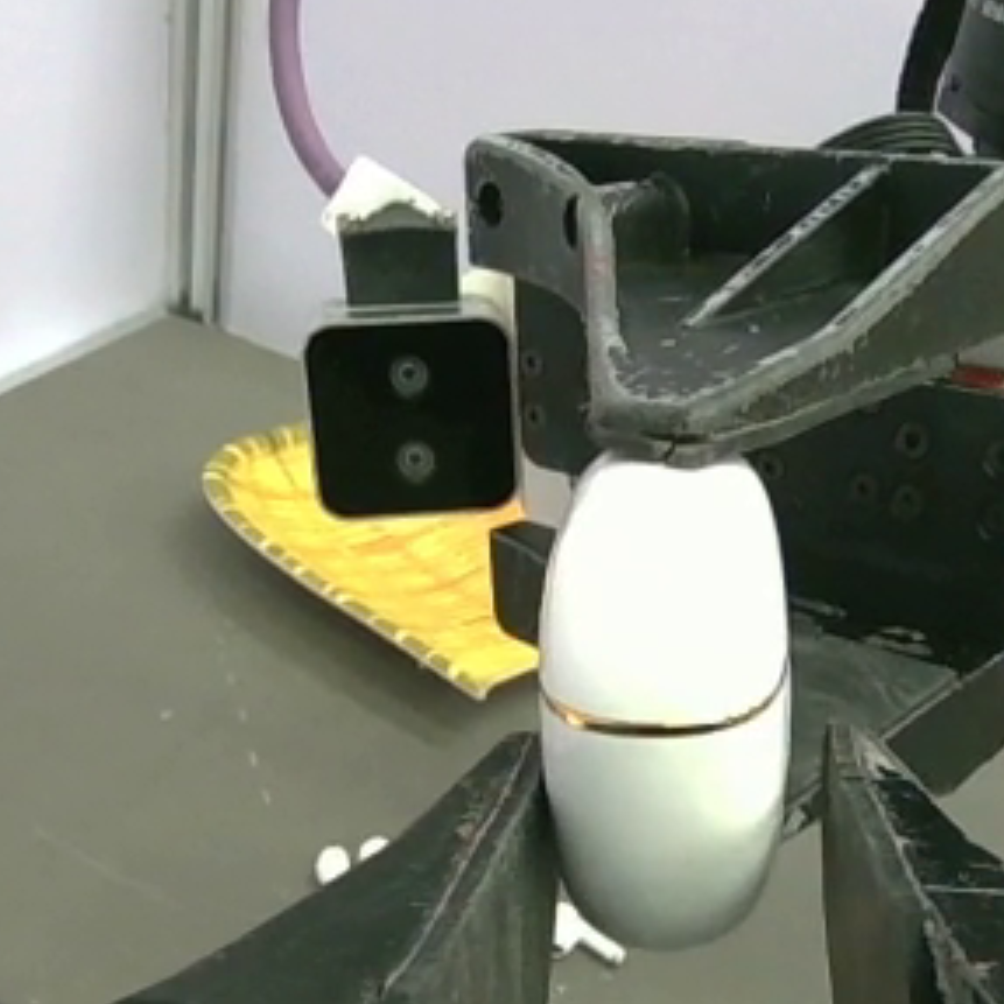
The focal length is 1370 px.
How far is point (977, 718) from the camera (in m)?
0.203
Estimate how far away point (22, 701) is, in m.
0.533
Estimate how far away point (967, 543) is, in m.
0.204
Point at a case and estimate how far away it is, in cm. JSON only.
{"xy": [659, 690], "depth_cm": 11.5}
